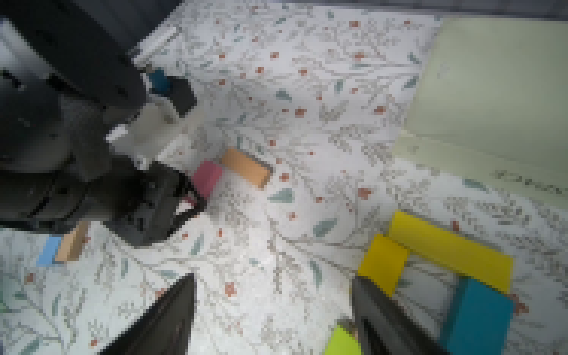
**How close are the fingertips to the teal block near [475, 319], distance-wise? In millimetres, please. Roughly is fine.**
175 millimetres

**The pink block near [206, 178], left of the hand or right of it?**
left

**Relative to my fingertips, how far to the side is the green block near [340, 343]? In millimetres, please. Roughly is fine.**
right 55 millimetres

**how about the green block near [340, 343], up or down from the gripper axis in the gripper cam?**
down

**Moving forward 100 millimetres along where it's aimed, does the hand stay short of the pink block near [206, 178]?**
yep

